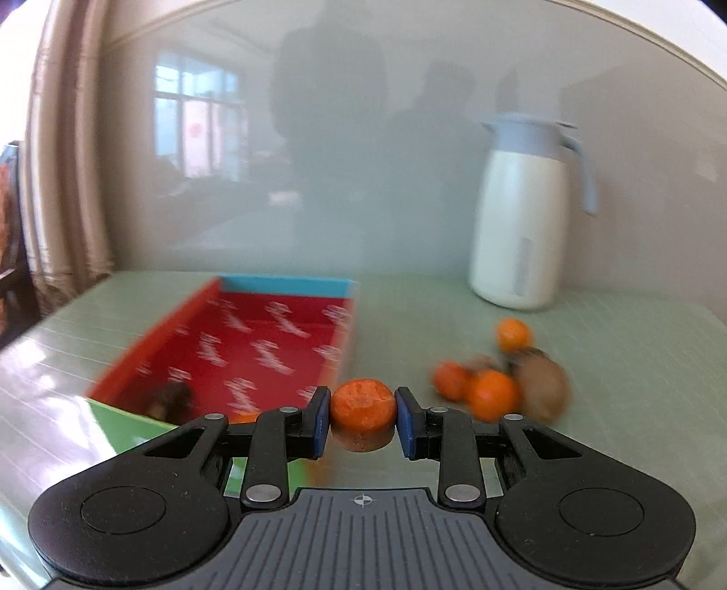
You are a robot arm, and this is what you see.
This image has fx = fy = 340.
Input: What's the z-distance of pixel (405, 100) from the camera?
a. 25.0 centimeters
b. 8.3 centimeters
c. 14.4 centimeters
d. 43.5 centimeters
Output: d
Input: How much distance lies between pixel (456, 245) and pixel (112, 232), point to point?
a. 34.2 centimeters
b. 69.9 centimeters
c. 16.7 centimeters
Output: b
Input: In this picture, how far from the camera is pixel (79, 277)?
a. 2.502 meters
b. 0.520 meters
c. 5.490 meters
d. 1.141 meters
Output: b
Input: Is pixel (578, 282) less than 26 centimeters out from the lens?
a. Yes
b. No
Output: b
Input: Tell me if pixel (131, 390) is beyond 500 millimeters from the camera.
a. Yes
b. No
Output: b
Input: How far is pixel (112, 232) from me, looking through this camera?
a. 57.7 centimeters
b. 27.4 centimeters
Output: a
